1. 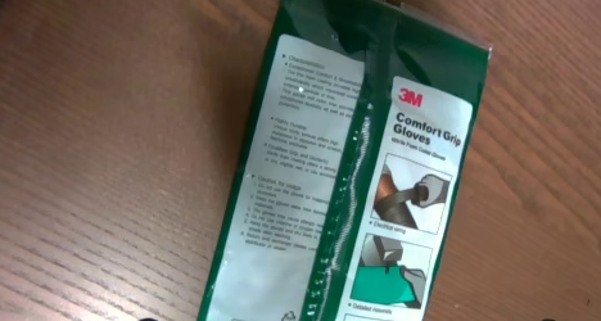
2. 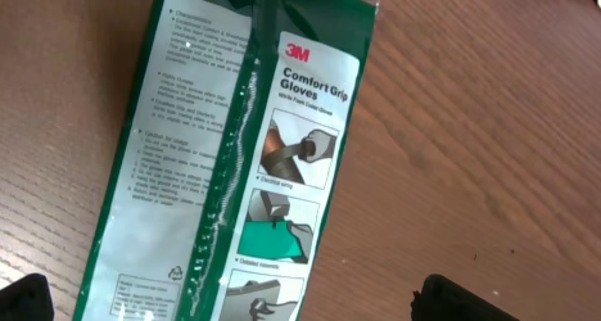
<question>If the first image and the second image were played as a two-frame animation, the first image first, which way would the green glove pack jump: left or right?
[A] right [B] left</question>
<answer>[B]</answer>
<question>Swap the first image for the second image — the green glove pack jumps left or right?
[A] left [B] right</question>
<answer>[A]</answer>
